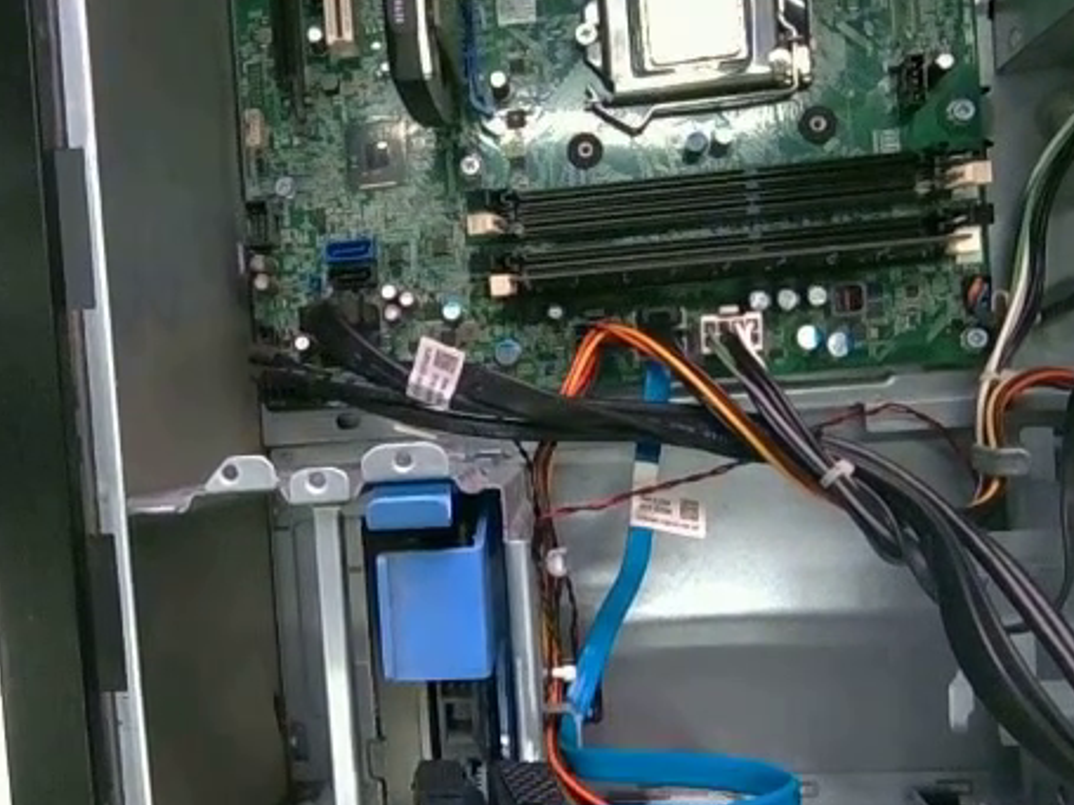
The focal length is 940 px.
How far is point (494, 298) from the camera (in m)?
0.323
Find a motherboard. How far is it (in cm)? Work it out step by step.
Position in the image: (553, 100)
Edges: (241, 125), (985, 125)
Size in the image = 985 - 241 = 744 px
Real size ~ 24.8 cm
Distance from the camera = focal length * real size / size in the image = 940 * 24.8 / 744 = 31.3 cm
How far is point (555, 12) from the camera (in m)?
0.319
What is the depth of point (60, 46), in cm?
18.6
